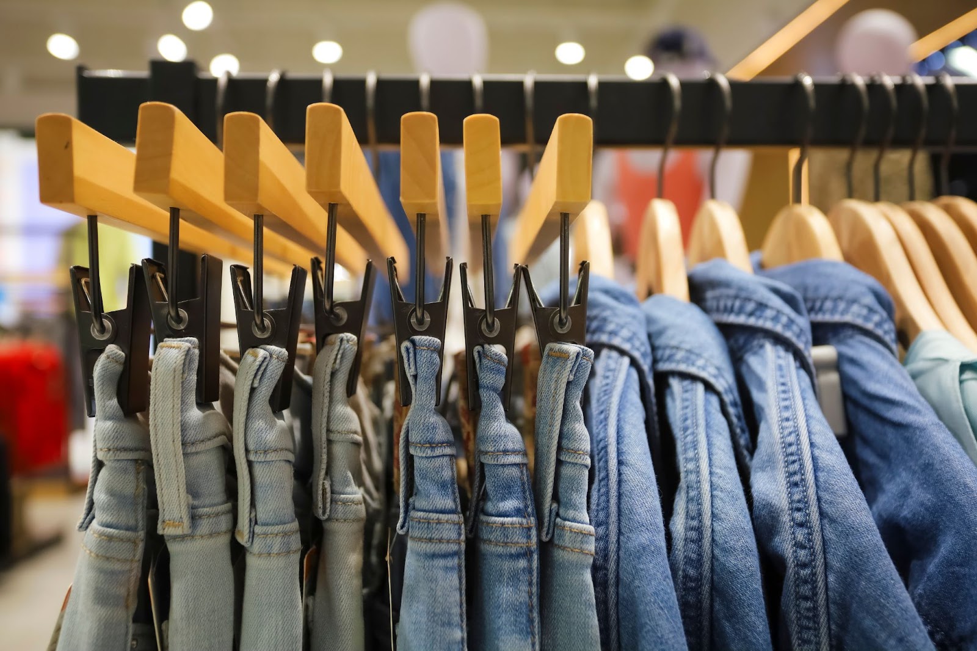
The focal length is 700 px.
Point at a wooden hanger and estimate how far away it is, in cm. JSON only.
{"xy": [719, 213], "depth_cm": 71.2}
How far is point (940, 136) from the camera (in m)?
0.75
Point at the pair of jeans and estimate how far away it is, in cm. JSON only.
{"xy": [429, 515], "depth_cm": 44.7}
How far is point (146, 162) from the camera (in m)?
0.42
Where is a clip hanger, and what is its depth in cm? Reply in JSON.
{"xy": [485, 212], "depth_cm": 48.3}
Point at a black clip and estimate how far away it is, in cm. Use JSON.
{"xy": [112, 330], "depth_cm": 47.7}
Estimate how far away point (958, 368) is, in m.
0.56
